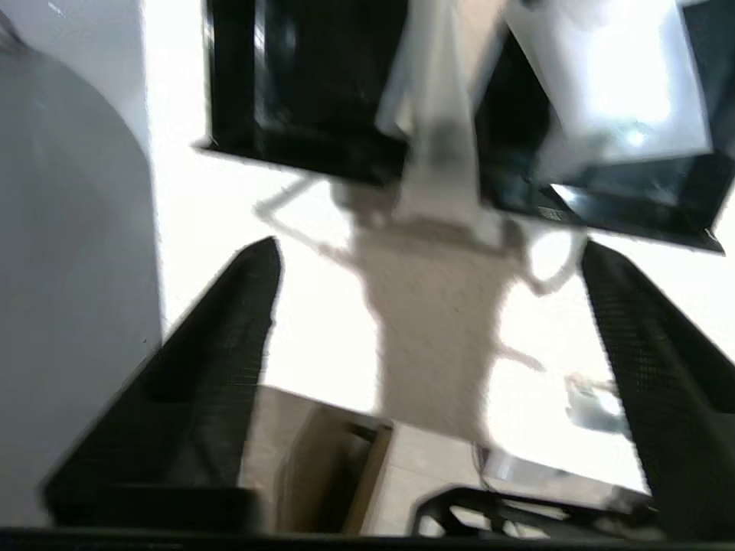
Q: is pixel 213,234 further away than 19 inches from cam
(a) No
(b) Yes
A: (a) No
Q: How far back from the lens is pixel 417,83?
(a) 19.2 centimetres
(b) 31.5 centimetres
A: (a) 19.2 centimetres
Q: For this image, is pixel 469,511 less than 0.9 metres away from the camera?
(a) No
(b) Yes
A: (b) Yes
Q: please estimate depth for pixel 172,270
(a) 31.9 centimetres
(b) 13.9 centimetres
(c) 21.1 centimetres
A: (a) 31.9 centimetres
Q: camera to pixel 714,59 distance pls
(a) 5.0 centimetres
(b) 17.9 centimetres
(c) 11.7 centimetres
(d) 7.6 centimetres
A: (b) 17.9 centimetres
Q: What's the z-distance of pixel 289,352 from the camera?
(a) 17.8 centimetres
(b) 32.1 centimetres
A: (b) 32.1 centimetres
